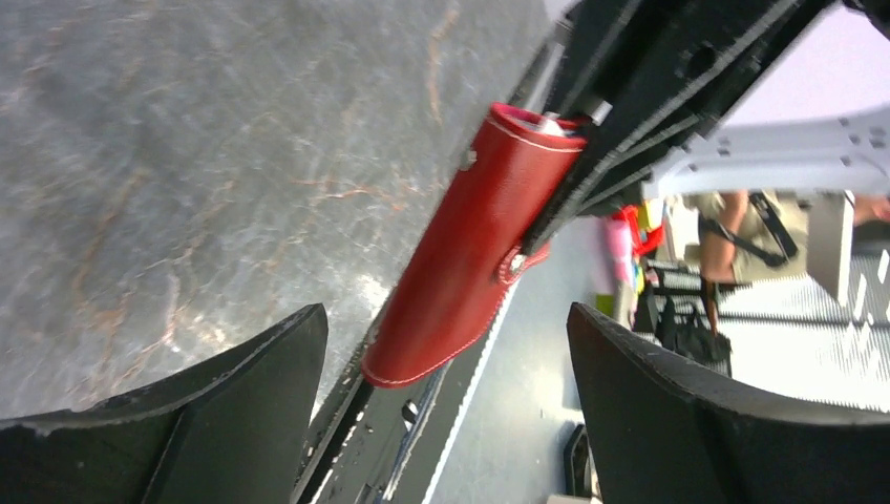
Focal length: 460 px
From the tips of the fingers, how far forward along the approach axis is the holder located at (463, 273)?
Approx. 0.006 meters.
